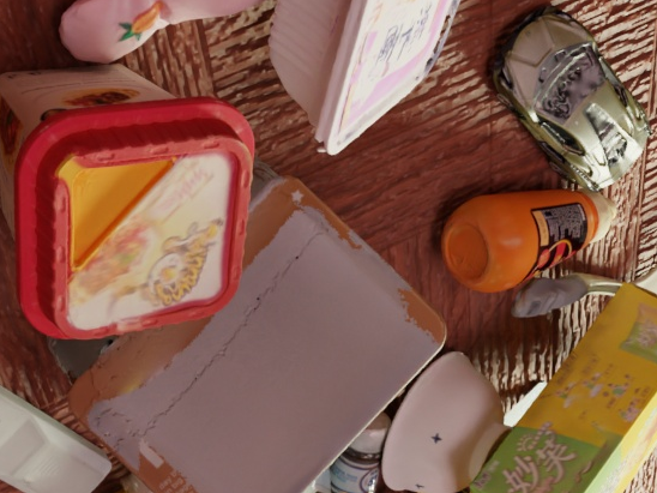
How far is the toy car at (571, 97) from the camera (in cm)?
73.7
